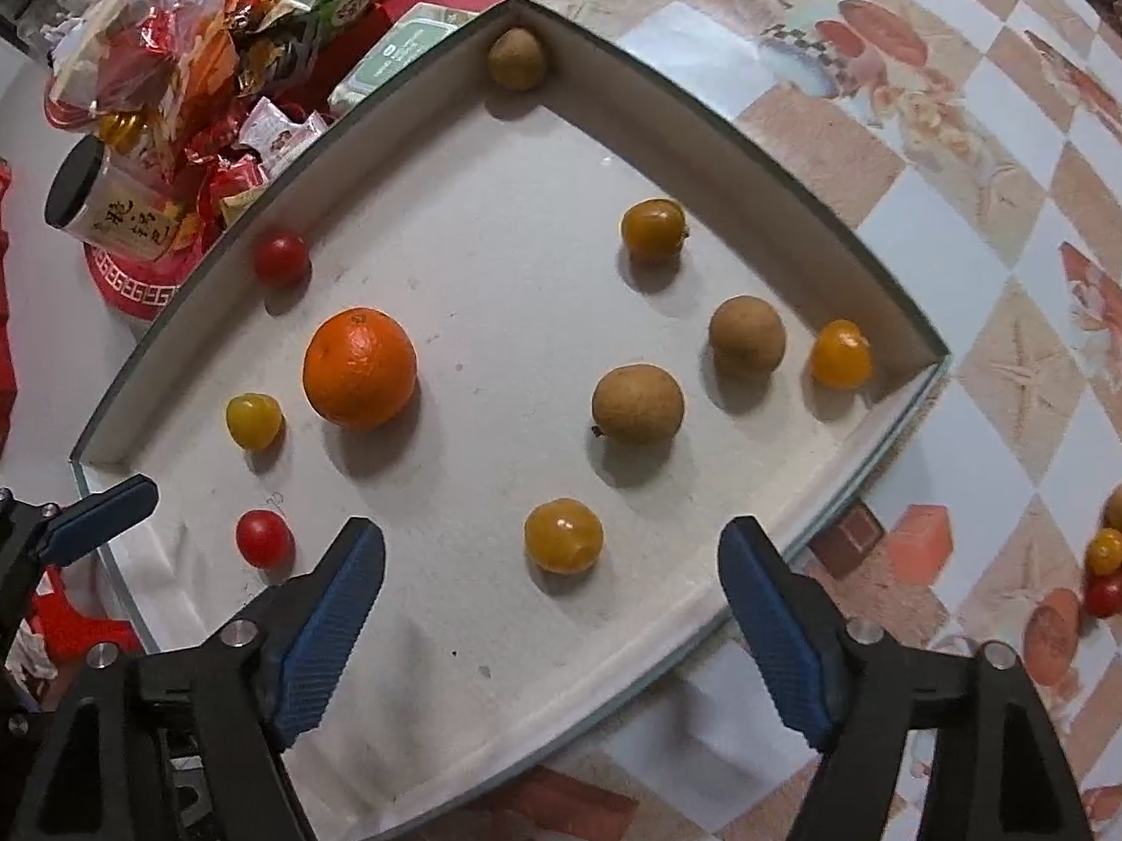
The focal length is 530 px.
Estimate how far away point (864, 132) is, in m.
0.173
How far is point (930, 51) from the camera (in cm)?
17.2
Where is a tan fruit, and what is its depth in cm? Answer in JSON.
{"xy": [517, 63], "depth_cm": 17.7}
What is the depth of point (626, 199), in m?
0.181
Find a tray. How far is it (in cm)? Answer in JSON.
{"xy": [465, 209], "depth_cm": 18.8}
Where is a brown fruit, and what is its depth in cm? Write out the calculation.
Pixel: (636, 401)
Endpoints: (592, 404), (684, 404)
Size in the image = 684 − 592 = 92 px
Actual size ≈ 2.6 cm
Distance from the camera = focal length × actual size ÷ size in the image = 530 × 2.6 ÷ 92 = 15.0 cm
